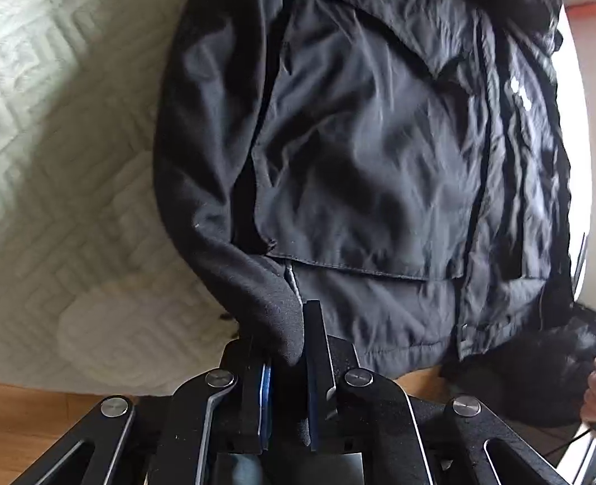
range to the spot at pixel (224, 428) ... 0.068 meters
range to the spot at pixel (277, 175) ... 0.174 meters
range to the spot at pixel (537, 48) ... 0.325 meters
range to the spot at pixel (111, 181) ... 0.138 meters
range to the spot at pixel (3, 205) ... 0.110 meters
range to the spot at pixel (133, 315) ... 0.153 meters
